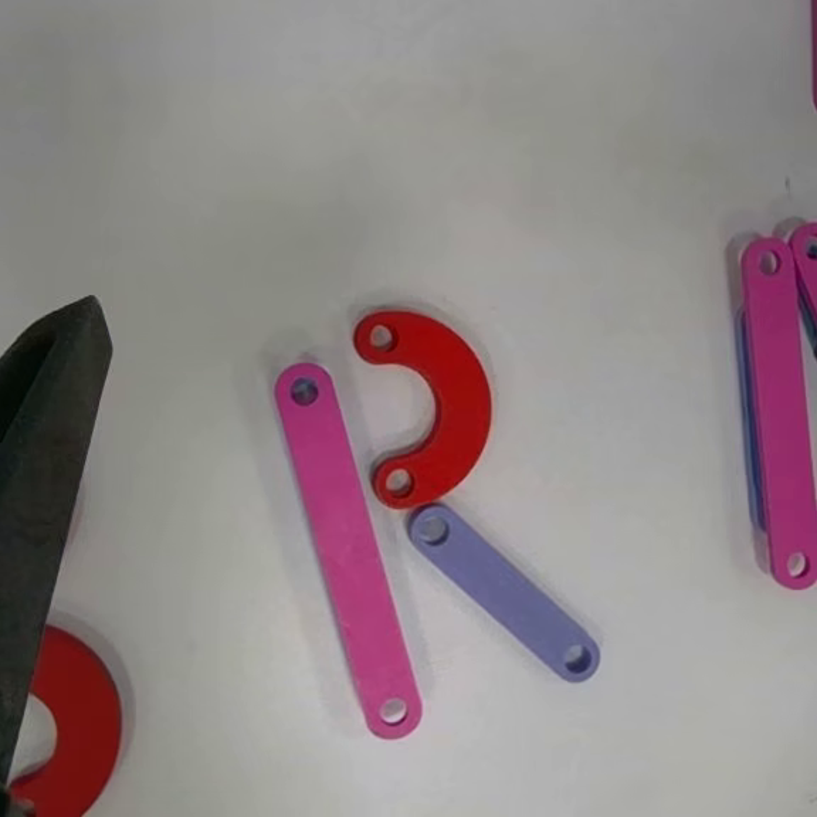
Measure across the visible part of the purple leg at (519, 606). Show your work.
True span: about 8.9 cm
Edges: (415, 512), (593, 672)
Apparent span = sqrt((593 - 415)^2 + (672 - 512)^2) = 239 px
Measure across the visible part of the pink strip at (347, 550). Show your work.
True span: about 13.2 cm
Edges: (296, 363), (399, 738)
Apparent span = sqrt((399 - 296)^2 + (738 - 363)^2) = 389 px
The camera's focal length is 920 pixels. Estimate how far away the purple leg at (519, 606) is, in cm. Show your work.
Depth = focal length * true span / apparent span = 920 * 8.9 / 239 = 34.3 cm
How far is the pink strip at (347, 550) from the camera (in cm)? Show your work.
Depth = focal length * true span / apparent span = 920 * 13.2 / 389 = 31.2 cm
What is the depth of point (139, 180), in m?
0.308
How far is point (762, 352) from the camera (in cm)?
33.6
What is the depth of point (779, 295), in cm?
33.6
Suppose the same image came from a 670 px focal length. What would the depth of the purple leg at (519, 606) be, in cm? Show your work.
Depth = focal length * true span / apparent span = 670 * 8.9 / 239 = 24.9 cm
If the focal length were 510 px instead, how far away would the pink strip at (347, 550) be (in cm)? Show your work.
Depth = focal length * true span / apparent span = 510 * 13.2 / 389 = 17.3 cm
